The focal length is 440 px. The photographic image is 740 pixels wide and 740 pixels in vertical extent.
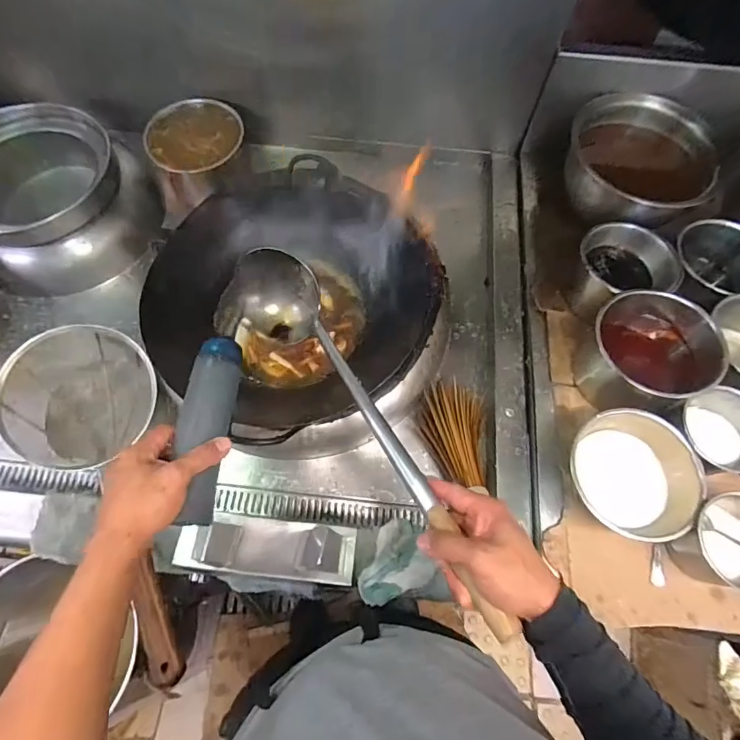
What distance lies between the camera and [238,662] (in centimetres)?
123.2

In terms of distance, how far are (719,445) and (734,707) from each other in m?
0.662

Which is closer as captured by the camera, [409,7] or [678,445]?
[678,445]

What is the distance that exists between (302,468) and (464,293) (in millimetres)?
488

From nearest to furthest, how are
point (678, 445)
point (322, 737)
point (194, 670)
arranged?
1. point (322, 737)
2. point (678, 445)
3. point (194, 670)

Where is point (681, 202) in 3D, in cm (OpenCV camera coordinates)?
(51.8, -27.9, 72.4)

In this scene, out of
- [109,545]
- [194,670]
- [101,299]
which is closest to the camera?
[109,545]

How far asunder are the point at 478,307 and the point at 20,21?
4.388 feet

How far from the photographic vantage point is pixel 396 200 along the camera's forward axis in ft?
2.437

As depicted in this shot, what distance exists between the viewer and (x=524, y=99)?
0.886 meters

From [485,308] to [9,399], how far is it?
0.844 meters

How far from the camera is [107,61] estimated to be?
116.2 centimetres

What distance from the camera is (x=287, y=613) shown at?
51.30 inches

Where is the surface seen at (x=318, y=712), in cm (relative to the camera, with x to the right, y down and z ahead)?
(-3.9, 26.3, 33.5)

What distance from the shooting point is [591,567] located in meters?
0.606

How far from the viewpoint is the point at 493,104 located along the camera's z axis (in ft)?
3.108

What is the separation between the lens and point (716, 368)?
0.611 m

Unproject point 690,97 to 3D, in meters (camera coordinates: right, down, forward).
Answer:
(0.605, -0.515, 0.823)

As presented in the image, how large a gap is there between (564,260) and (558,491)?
1.383ft

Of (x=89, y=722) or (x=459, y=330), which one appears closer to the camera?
(x=89, y=722)

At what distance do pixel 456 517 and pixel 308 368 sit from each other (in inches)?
14.78

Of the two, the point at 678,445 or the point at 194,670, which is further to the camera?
the point at 194,670

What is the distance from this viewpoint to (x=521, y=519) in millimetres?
668
